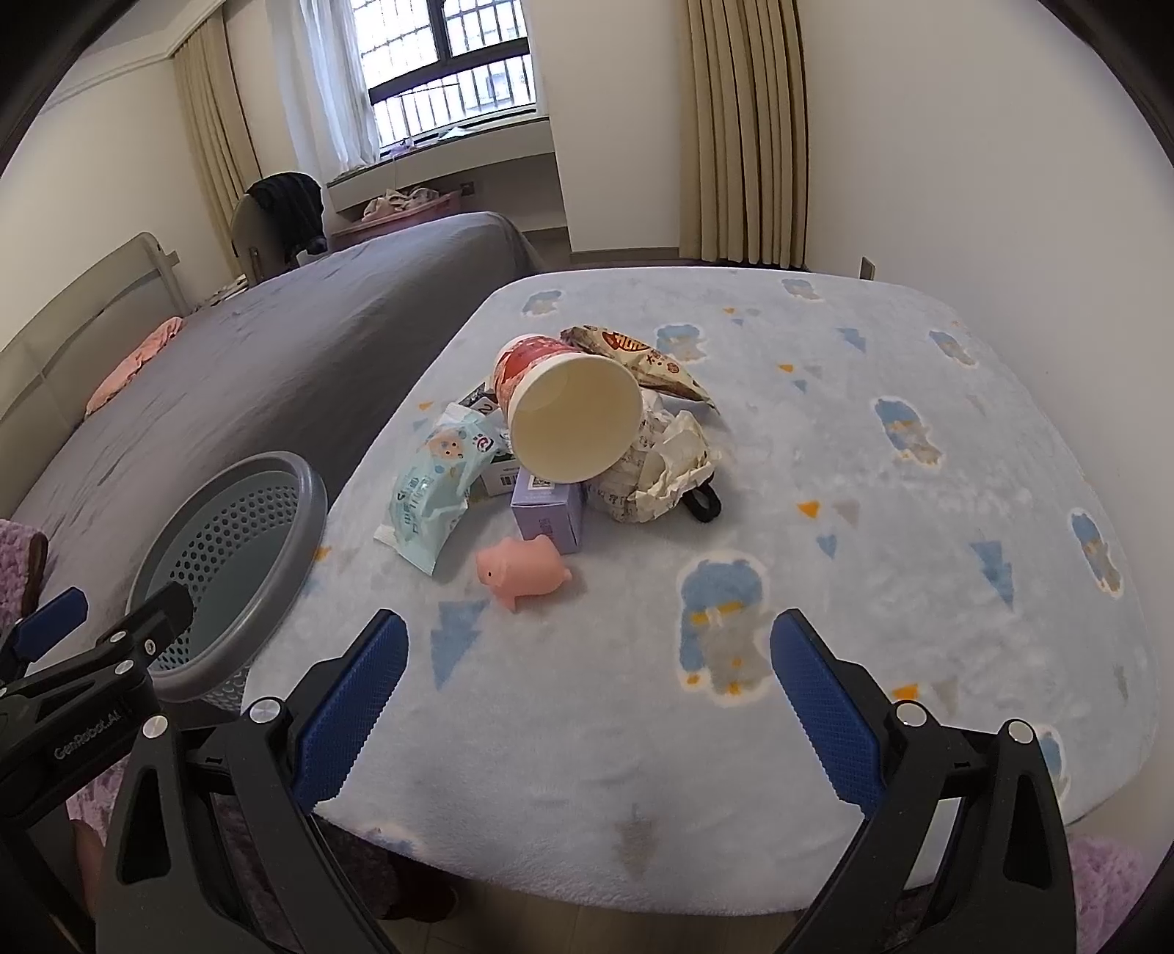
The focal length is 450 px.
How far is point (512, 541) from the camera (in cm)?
24.2
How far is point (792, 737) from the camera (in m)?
0.177
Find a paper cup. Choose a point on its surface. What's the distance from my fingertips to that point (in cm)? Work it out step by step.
Where the fingertips would meet: pixel (594, 626), depth ~ 12.9 cm
Paper cup: pixel (572, 409), depth ~ 22.3 cm
Ahead = object depth - fingertip depth = 22.3 - 12.9 = 9.4 cm
Right of the fingertips ~ -1.0 cm
Down from the fingertips ~ -8.3 cm
Distance = sqrt(ahead**2 + right**2 + down**2) = sqrt(9.4**2 + (-1.0)**2 + (-8.3)**2) = 12.6 cm
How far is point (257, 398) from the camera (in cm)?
48.6
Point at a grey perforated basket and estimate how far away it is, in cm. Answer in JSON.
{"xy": [242, 541], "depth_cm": 40.9}
